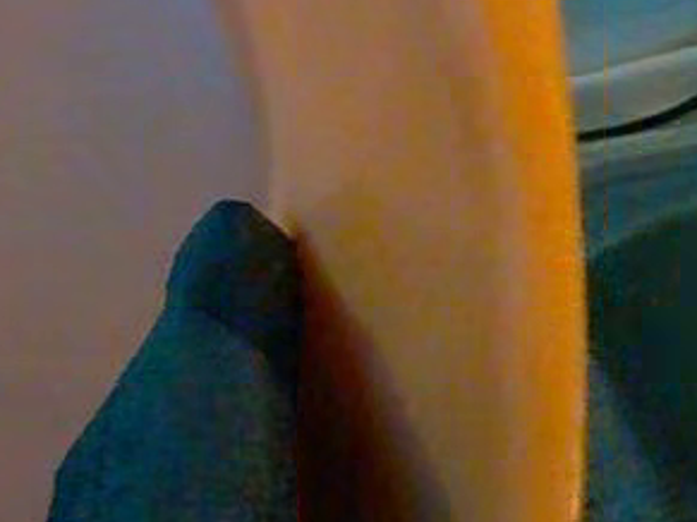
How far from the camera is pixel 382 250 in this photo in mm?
75

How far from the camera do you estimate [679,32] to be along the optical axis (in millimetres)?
506

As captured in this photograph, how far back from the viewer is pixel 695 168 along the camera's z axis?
45.6 cm

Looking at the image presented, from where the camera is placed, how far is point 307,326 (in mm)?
91

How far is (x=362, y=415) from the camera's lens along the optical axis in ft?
0.259

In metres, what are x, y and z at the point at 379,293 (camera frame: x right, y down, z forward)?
(0.002, 0.002, 0.076)

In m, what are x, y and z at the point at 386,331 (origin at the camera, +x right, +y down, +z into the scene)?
(0.003, 0.005, 0.075)

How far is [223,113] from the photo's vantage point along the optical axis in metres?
0.106

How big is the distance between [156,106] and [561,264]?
2.68 inches

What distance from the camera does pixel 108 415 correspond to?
0.068 m

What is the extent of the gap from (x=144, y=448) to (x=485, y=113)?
0.102 ft

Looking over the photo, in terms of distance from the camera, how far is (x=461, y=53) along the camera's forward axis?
0.055 metres

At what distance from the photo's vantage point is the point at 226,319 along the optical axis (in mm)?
76

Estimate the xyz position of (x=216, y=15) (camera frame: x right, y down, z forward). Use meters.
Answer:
(-0.014, -0.027, 0.102)

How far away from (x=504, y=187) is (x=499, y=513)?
0.068ft

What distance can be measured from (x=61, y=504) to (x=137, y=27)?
6.3 cm
